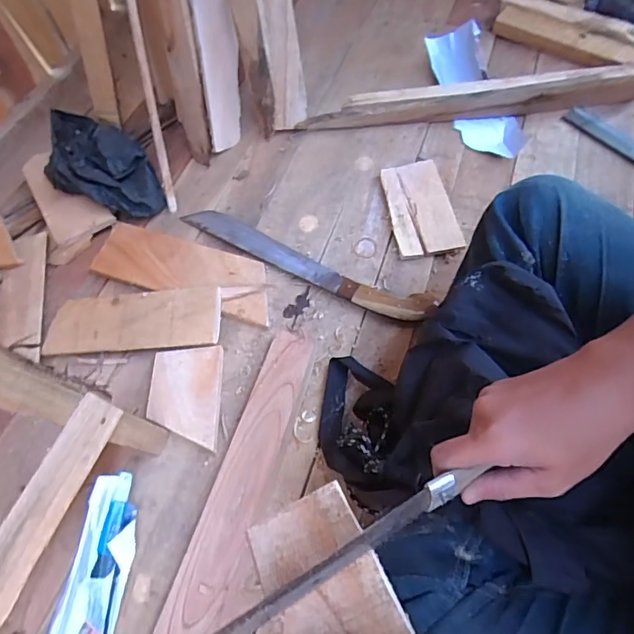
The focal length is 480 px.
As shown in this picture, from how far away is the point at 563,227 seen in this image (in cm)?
49.5

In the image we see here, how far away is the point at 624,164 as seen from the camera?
0.775 meters

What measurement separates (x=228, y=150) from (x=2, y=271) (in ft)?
1.387

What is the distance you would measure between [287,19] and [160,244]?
47.0 centimetres

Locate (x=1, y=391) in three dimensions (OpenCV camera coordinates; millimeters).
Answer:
(-241, 54, 370)

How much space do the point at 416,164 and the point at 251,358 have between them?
1.413 ft

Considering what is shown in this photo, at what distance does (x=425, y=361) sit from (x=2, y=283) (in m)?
0.665

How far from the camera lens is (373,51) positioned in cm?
99.8

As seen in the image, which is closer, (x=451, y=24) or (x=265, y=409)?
(x=265, y=409)

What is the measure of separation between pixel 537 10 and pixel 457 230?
1.805 ft

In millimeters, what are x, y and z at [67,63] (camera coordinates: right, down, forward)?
(-562, -573, 1012)

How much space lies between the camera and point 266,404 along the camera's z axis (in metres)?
0.615

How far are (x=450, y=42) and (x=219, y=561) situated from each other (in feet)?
3.007

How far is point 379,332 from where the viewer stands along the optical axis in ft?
2.231

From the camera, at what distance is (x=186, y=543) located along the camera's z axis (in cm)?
57.3

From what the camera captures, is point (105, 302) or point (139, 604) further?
point (105, 302)

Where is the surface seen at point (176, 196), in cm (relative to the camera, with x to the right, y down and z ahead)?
(-24.7, -21.4, 81.4)

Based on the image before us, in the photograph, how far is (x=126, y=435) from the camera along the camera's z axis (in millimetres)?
546

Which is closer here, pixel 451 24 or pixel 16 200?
pixel 16 200

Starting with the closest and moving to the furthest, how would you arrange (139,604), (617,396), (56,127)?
(617,396) < (139,604) < (56,127)

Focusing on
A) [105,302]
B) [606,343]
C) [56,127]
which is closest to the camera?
[606,343]

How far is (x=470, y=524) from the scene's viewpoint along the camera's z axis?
0.386 metres

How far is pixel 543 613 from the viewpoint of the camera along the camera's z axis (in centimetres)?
35.5
